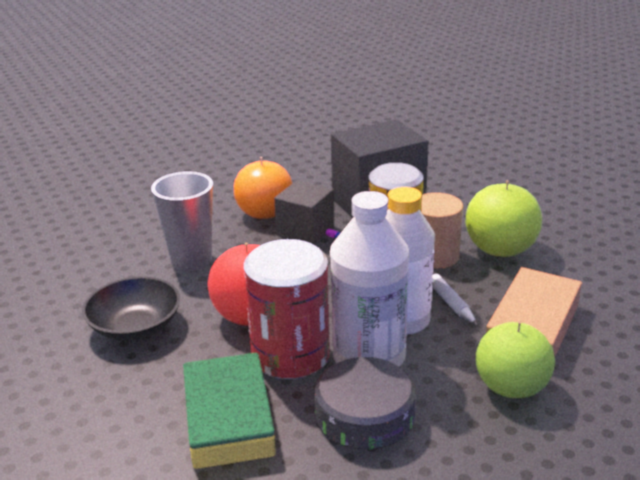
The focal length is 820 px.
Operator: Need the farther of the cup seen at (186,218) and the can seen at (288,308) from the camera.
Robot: The cup
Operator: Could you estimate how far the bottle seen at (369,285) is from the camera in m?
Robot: 0.704 m
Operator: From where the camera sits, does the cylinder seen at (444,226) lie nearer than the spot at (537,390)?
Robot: No
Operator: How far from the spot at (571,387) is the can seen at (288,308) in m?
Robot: 0.264 m
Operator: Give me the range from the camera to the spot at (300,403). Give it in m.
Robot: 0.727 m
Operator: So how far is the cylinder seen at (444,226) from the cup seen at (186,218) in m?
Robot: 0.275 m
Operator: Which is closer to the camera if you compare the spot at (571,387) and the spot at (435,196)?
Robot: The spot at (571,387)
